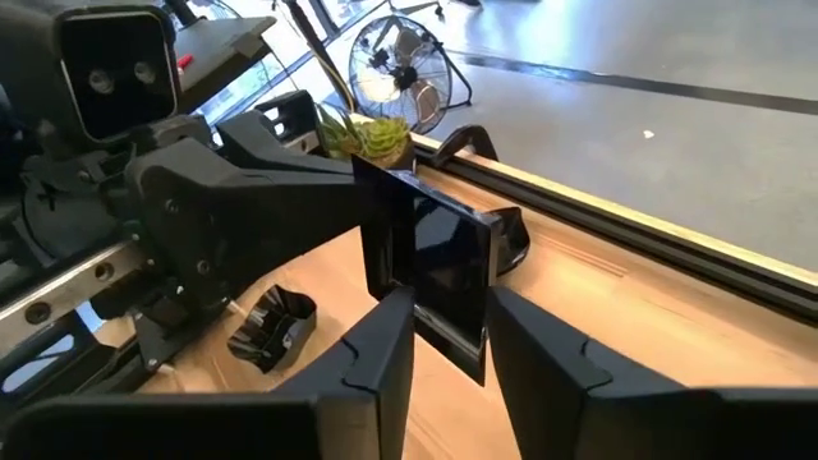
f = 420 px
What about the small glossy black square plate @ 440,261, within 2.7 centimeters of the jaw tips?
yep

